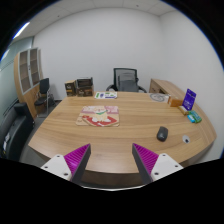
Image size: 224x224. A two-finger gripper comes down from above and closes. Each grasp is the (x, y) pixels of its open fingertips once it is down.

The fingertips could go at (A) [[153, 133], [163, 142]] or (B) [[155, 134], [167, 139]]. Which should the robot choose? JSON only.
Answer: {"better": "B", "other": "slips"}

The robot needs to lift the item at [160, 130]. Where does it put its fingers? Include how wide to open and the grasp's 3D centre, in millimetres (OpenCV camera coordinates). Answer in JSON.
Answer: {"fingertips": [[155, 131], [168, 136]], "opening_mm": 83, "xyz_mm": [272, 122, 407]}

